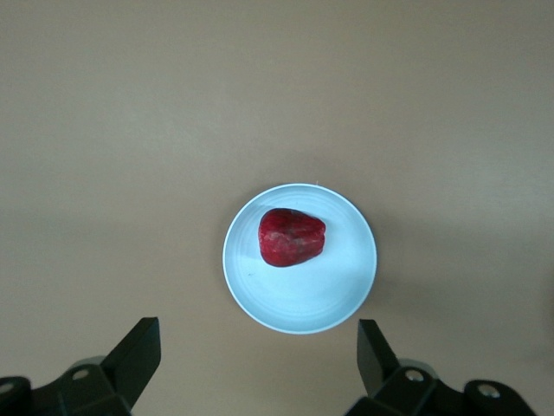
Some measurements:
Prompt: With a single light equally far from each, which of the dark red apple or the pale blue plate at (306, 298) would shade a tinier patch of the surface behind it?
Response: the dark red apple

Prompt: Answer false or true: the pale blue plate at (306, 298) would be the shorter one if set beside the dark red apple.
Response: false

